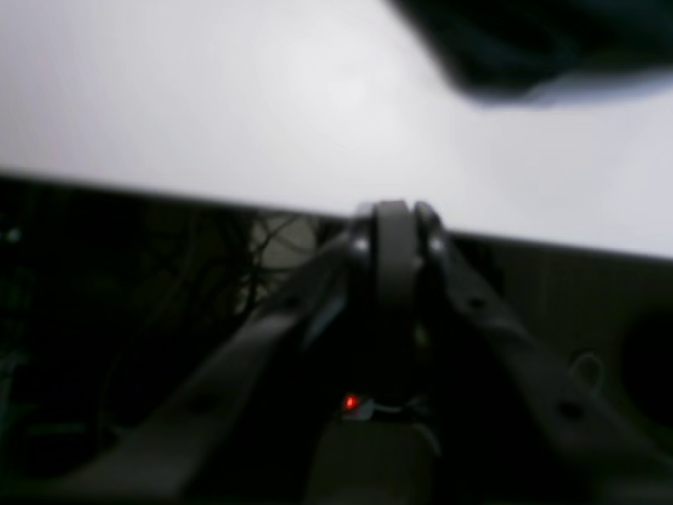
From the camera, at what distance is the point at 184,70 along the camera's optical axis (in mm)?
206

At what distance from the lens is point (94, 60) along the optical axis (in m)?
0.21

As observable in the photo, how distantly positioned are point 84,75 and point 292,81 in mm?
88

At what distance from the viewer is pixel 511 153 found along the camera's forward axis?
19.0 cm

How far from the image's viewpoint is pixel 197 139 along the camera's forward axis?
0.20 meters

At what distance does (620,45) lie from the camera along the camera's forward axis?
186mm

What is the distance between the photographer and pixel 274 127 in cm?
19.9

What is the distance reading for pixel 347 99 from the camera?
0.655 ft

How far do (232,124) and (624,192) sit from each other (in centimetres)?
16.7

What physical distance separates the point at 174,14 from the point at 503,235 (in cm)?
17.2

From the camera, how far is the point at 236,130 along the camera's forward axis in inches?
7.85

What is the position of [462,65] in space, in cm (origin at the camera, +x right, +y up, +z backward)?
(5.4, 7.9, -19.3)

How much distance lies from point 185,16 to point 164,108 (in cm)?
4.4

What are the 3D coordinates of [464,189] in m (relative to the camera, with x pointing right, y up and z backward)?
(0.054, 0.026, -0.188)

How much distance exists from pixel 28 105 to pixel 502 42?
199 mm

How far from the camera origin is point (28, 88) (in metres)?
0.21

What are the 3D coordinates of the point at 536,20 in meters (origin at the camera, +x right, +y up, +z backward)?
(0.080, 0.093, -0.178)

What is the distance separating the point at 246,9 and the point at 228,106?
0.155 feet
